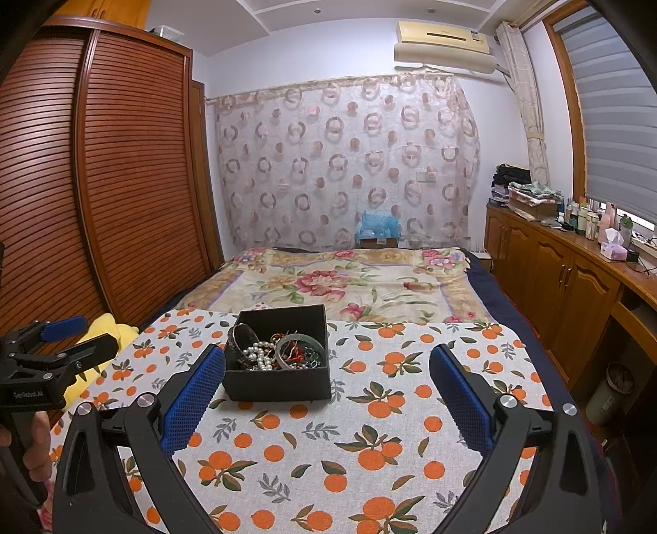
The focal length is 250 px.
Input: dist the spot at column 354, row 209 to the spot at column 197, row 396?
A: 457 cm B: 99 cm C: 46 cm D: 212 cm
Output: D
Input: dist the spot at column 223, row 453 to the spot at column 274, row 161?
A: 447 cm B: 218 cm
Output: B
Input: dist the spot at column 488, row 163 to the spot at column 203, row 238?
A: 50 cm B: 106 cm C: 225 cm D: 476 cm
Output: C
